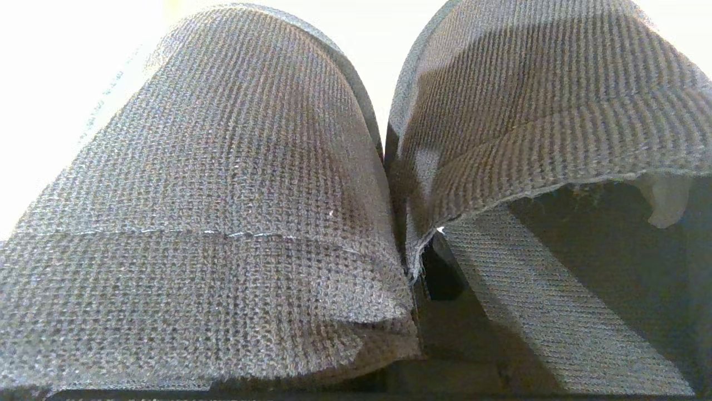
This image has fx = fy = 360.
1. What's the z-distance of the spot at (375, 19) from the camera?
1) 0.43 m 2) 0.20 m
1
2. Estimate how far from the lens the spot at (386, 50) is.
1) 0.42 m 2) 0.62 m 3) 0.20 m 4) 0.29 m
1
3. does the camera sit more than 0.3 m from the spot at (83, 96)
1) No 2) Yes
2
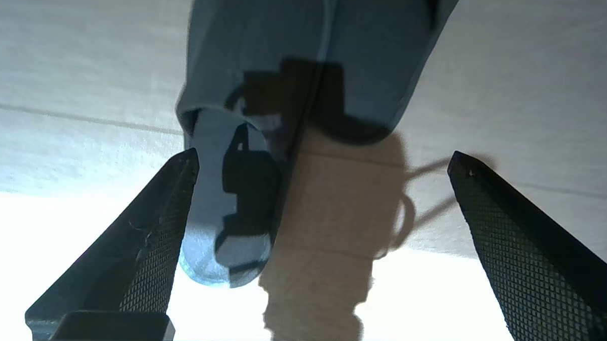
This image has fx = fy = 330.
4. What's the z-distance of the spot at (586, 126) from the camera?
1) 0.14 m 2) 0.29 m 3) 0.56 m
2
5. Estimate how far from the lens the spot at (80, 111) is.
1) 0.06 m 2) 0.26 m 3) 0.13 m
2
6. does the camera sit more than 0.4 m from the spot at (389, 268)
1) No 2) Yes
1
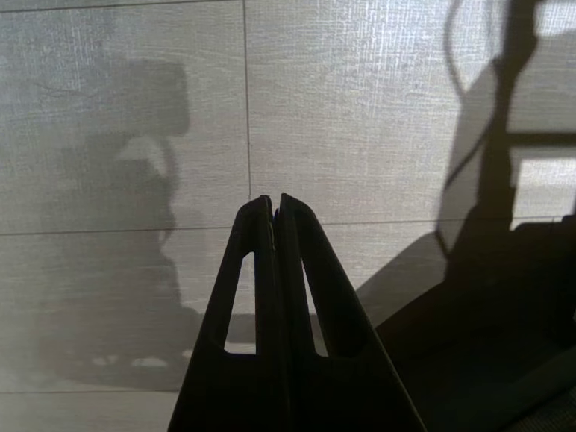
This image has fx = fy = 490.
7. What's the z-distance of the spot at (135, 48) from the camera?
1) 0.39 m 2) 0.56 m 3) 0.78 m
1
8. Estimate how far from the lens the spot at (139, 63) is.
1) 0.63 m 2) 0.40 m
2
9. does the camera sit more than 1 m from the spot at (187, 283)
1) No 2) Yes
1
